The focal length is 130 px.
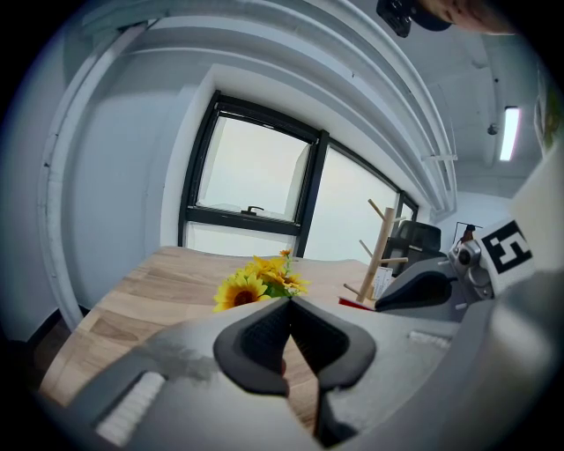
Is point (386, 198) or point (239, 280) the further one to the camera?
point (386, 198)

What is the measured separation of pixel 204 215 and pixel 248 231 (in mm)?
345

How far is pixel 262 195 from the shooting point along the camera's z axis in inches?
40.27

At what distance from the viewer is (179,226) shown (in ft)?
2.415

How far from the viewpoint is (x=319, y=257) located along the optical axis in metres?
1.307

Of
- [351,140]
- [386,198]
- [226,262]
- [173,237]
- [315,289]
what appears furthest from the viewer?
[386,198]

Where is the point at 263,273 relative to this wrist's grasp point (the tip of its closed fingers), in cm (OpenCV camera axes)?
(-5.4, 3.4, 14.4)

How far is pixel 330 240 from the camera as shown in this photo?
132.3cm

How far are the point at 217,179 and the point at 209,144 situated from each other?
0.838ft

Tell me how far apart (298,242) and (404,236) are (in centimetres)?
82.5

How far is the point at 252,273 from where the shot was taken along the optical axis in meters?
0.246

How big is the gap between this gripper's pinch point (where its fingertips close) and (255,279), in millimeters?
121

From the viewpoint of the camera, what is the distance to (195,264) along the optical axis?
47.3 centimetres

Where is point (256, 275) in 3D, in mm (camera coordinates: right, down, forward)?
(-57, 90, 249)

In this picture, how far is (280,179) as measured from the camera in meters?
1.043

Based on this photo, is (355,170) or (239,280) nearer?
(239,280)

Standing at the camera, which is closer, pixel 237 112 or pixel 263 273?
pixel 263 273

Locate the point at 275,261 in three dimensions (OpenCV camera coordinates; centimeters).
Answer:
(-2.4, 7.2, 29.3)

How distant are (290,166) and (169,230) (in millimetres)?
974

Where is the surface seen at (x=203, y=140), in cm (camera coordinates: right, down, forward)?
(-55.8, -59.9, 71.2)

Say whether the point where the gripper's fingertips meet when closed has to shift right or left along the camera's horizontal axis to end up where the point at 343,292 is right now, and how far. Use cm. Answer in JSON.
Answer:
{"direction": "right", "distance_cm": 23.8}

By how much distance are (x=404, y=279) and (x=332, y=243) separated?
1256 millimetres

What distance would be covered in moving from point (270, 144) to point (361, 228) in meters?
1.337

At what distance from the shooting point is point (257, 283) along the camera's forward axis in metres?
0.204

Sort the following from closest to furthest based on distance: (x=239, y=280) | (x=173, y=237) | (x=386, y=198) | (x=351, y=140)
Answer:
1. (x=239, y=280)
2. (x=173, y=237)
3. (x=351, y=140)
4. (x=386, y=198)

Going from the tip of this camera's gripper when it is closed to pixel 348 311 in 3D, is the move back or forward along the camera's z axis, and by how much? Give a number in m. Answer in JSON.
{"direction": "back", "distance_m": 0.038}

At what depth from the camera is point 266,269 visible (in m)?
0.262
